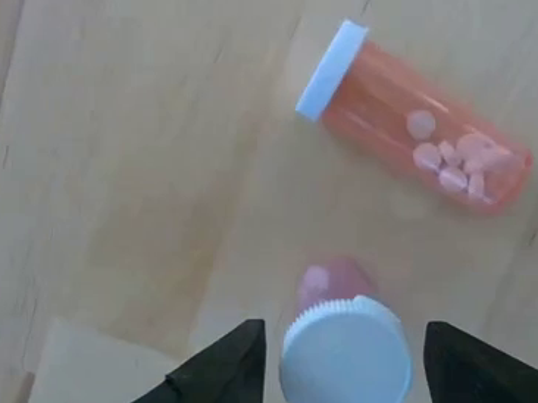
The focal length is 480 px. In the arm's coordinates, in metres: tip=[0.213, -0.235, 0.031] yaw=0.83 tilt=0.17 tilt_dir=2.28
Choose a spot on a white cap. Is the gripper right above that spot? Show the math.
White cap: pixel (344, 353)
Going straight down, the gripper lands at: (354, 344)
Error right in the image ≈ -0.004 m
Error up in the image ≈ 0.003 m
Image right, in the arm's axes = (cos(yaw), sin(yaw)) = (cos(0.83), sin(0.83)) = (0.675, 0.738)
Image up, in the arm's axes = (-sin(yaw), cos(yaw)) = (-0.738, 0.675)
Move = error right × image right + error up × image up = -0.004 × (0.675, 0.738) + 0.003 × (-0.738, 0.675) = (-0.005, -0.001) m
Target = tip + move = (0.213, -0.235) + (-0.005, -0.001) = (0.208, -0.236) m
Length of the move = √((-0.005)² + (-0.001)²) = 0.005 m
Lined up (within 0.02 m)? 0.005 < 0.02, so yes
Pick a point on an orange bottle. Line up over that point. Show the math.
Orange bottle: pixel (374, 102)
Going straight down, the gripper lands at: (354, 344)
Error right in the image ≈ 0.010 m
Error up in the image ≈ 0.060 m
Image right, in the arm's axes = (cos(yaw), sin(yaw)) = (cos(0.83), sin(0.83)) = (0.675, 0.738)
Image up, in the arm's axes = (-sin(yaw), cos(yaw)) = (-0.738, 0.675)
Move = error right × image right + error up × image up = 0.010 × (0.675, 0.738) + 0.060 × (-0.738, 0.675) = (-0.038, 0.048) m
Target = tip + move = (0.213, -0.235) + (-0.038, 0.048) = (0.175, -0.187) m
Length of the move = √((-0.038)² + 0.048²) = 0.061 m
Lined up before the move (within 0.02 m)? 0.061 ≥ 0.02, so no
